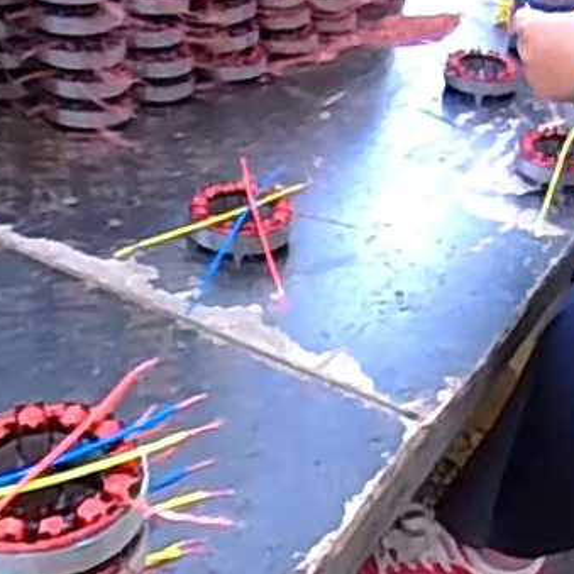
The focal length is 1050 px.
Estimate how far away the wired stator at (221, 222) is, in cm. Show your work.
Edge pixels: (115, 251), (286, 251)
Physical span: about 13.8 cm
Span in pixels = 286 - 115 = 171 px
Depth = focal length * physical span / span in pixels = 1050 * 13.8 / 171 = 84.7 cm
